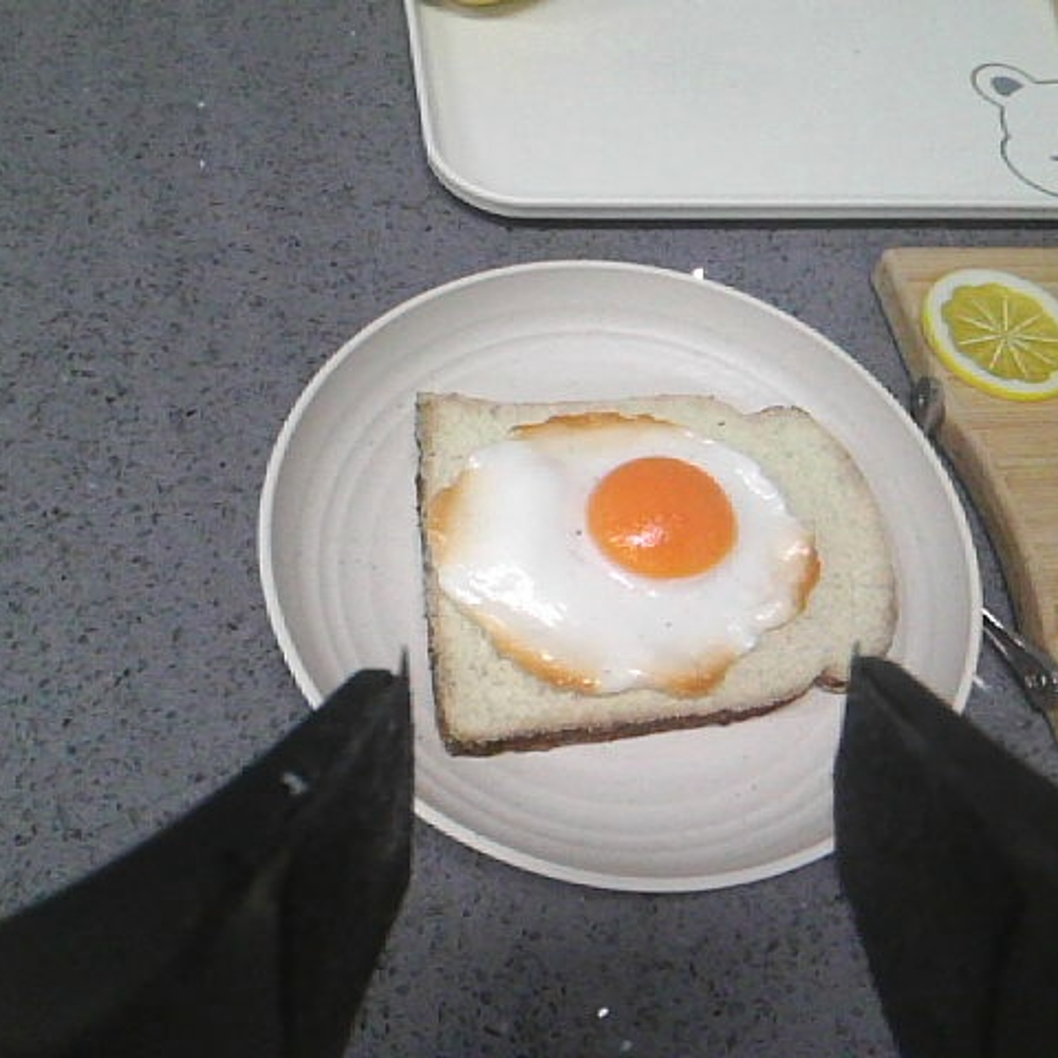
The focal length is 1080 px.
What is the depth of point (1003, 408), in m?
0.36
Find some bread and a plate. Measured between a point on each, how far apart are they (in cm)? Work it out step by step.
Bread: at (494, 706), depth ≈ 27.1 cm
Plate: at (715, 805), depth ≈ 27.9 cm
Difference across the image ≈ 6.2 cm
Depth difference = 27.9 - 27.1 = 0.8 cm
Distance = sqrt(difference across the image^2 + depth difference^2) = sqrt(6.2^2 + 0.8^2) = 6.3 cm
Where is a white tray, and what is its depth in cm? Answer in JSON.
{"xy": [563, 109], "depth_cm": 43.6}
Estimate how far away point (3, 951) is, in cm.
6.7
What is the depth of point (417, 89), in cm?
40.7
